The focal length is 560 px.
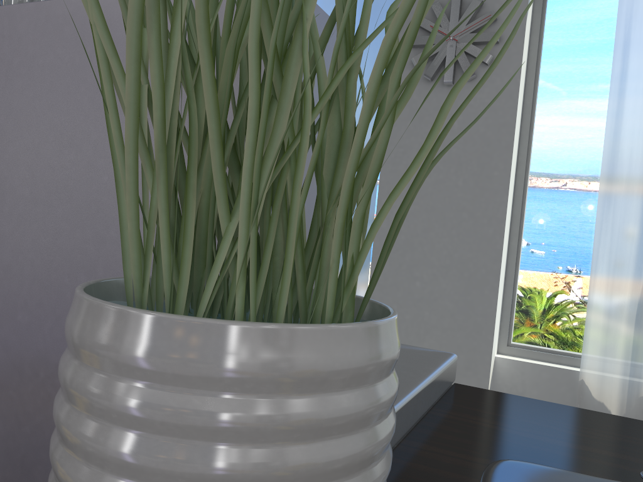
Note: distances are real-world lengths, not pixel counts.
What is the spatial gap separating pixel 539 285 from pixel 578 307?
0.77ft

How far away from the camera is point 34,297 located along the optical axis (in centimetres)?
46

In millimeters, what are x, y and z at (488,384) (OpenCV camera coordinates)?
(922, 791, 3069)

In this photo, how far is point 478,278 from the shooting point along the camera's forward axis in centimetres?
310

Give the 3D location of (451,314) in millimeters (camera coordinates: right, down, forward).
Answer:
(736, 415, 3162)

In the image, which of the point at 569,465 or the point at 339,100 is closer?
the point at 339,100

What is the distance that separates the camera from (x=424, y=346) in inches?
127

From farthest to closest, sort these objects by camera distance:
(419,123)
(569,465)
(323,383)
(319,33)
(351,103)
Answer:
(419,123) → (569,465) → (319,33) → (351,103) → (323,383)

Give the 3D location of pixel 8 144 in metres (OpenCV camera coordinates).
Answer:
(-0.27, -0.08, 0.47)

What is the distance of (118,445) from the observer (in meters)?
0.19

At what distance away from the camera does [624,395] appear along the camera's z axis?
9.31ft

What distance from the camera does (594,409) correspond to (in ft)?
9.58

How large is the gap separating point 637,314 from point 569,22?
1.68m

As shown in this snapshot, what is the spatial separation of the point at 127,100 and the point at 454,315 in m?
3.11

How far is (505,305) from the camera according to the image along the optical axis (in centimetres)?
328

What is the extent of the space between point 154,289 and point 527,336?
130 inches

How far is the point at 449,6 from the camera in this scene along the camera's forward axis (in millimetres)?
3201

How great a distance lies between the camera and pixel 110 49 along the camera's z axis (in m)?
0.21

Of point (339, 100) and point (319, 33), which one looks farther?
point (319, 33)

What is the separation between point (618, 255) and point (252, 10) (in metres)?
3.12

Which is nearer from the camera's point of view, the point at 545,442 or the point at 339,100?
the point at 339,100

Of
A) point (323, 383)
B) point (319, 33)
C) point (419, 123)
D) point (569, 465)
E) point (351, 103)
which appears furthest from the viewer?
point (419, 123)

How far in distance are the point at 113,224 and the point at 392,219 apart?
2.95 meters
